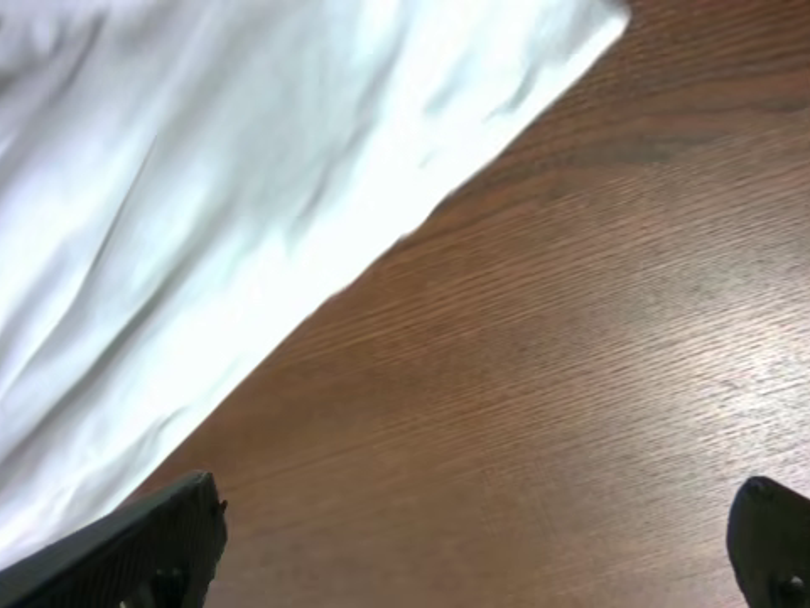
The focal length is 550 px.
Q: Distance from the end of the fingers to the white garment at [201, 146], please. Use millimetres. Just the number.
A: 170
